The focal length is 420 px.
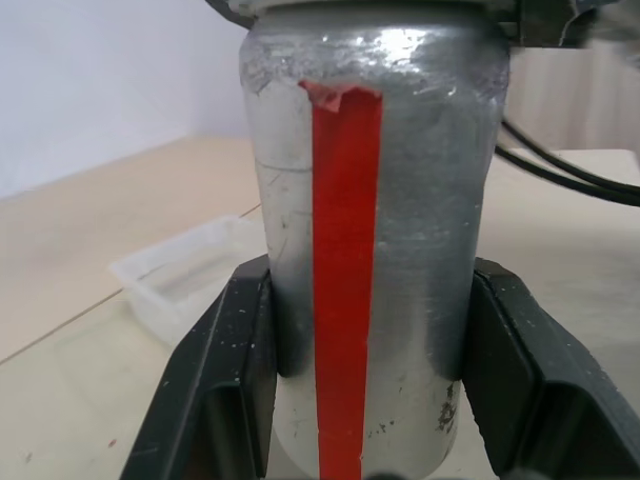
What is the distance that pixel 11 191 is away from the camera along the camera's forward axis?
22.31 inches

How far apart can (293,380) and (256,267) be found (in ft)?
0.080

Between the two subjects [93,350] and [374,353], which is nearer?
[374,353]

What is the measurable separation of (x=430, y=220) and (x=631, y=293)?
247 mm

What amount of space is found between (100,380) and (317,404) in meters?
0.187

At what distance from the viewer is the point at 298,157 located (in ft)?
0.208

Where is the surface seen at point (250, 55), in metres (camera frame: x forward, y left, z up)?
(0.066, 0.011, 0.030)

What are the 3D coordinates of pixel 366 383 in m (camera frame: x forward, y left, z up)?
(0.077, -0.009, -0.027)

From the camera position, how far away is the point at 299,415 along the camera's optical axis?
3.45 inches

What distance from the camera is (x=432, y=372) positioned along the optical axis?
80 millimetres

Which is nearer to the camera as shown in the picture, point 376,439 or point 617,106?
point 376,439

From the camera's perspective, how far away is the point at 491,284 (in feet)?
0.257

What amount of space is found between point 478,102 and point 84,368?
248mm

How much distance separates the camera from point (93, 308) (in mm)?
285

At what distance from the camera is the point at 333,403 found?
8.1 cm

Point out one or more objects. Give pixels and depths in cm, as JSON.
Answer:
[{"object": "red strip", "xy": [342, 261], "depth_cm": 6.6}]

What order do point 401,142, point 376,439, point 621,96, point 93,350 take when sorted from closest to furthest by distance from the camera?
point 401,142
point 376,439
point 93,350
point 621,96

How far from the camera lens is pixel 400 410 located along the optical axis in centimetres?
8.1
